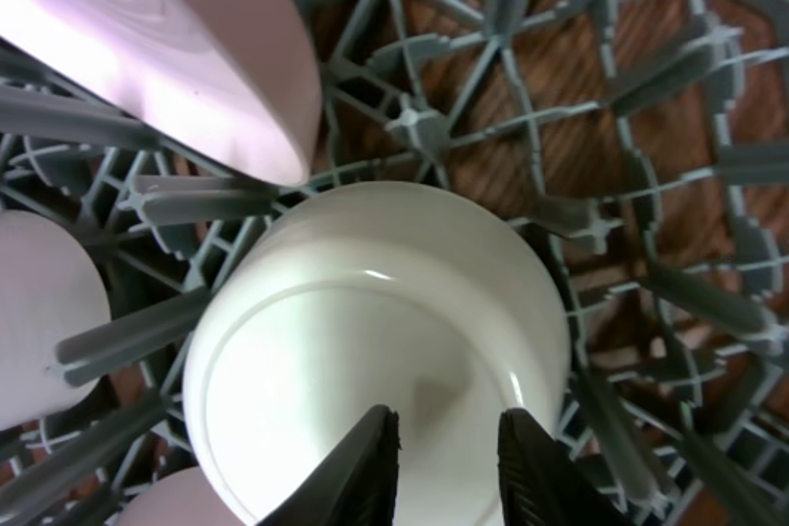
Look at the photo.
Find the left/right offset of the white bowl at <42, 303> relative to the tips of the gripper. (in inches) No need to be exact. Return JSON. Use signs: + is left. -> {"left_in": 5}
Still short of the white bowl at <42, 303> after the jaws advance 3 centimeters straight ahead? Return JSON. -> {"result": true}
